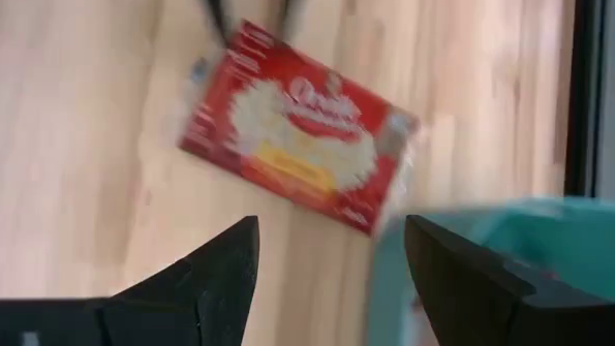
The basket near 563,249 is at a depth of 26.5cm.
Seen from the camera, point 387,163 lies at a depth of 26.8cm.
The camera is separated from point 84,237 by 22.2cm.
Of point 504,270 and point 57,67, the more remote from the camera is point 57,67.
